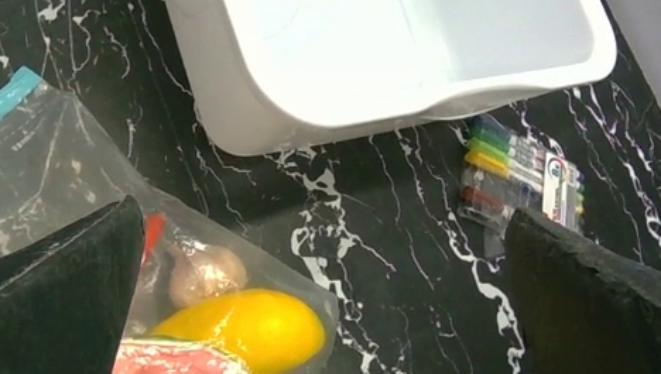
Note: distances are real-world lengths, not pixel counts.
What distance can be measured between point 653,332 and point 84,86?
1.279 feet

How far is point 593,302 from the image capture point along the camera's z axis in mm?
99

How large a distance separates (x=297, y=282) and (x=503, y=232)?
20.2 cm

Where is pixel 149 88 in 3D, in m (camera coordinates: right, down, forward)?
(-0.127, -0.069, 0.423)

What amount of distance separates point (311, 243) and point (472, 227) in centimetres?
15.9

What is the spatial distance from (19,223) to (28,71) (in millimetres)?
100

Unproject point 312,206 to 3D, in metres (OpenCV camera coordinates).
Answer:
(-0.013, 0.014, 0.463)

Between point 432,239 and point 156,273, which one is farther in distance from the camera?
point 432,239

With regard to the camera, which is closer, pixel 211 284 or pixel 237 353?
pixel 237 353

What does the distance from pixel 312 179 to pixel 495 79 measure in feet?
0.522

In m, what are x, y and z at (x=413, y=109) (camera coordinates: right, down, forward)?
(0.047, -0.044, 0.343)

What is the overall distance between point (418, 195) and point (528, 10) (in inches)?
7.00

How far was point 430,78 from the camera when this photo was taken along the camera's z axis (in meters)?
0.556

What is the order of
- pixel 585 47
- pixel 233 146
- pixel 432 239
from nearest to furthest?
pixel 233 146 → pixel 585 47 → pixel 432 239

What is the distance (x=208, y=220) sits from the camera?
1.375 feet

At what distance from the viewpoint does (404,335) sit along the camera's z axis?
47.3cm

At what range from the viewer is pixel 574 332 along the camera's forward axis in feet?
0.353

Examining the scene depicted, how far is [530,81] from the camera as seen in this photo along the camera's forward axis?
40.1cm

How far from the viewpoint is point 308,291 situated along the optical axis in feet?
1.455

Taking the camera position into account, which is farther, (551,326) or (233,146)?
(233,146)

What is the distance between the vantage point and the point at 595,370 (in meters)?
0.099

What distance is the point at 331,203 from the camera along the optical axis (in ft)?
1.548

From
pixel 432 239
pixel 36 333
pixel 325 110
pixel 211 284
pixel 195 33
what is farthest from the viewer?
pixel 432 239
